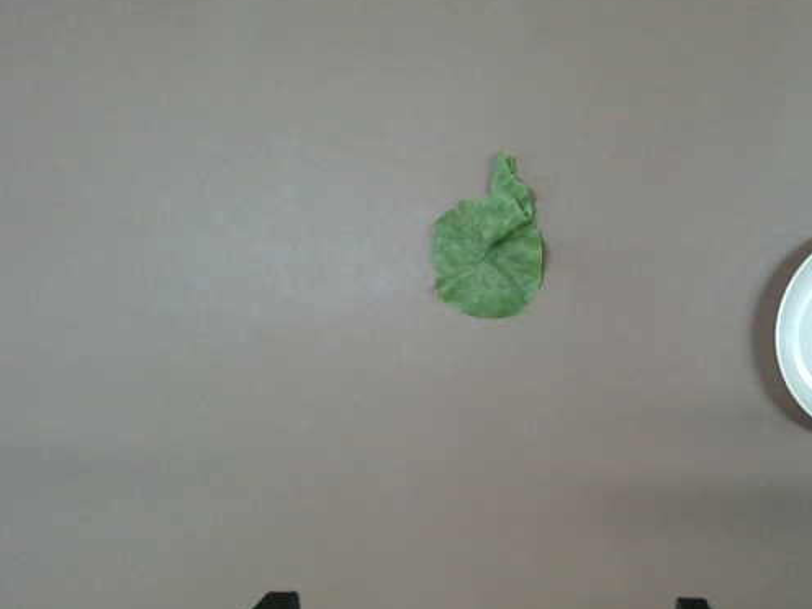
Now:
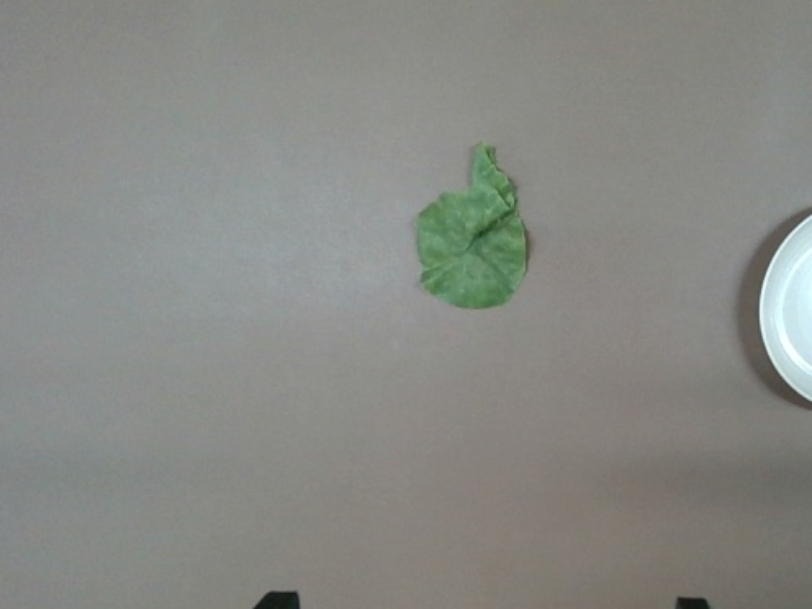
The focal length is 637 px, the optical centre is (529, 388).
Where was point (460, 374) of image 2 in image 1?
[470, 383]
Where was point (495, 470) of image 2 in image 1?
[500, 483]
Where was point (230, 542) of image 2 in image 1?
[227, 545]
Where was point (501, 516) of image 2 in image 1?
[505, 530]
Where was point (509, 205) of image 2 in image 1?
[527, 215]
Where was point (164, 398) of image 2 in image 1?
[169, 395]
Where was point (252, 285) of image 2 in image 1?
[264, 285]
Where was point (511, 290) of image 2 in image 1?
[525, 301]
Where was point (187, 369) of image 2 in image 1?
[194, 366]
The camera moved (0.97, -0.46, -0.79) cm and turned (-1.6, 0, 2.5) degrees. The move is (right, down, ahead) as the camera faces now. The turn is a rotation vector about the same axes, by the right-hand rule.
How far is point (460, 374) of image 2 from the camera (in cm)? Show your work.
Match in image 1: (470, 383)
Lens distortion: small
With the camera's turn undone = (470, 383) rotated by (1.6, 0, -2.5) degrees = (469, 368)
Disparity in x = 469 - 460 = 9 px, too small to triangulate
Estimated depth ≈ 61.0 cm
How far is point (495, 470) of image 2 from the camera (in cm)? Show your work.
Match in image 1: (500, 483)
Lens distortion: small
With the camera's turn undone = (500, 483) rotated by (1.6, 0, -2.5) degrees = (504, 466)
Disparity in x = 504 - 495 = 9 px, too small to triangulate
Estimated depth ≈ 62.2 cm
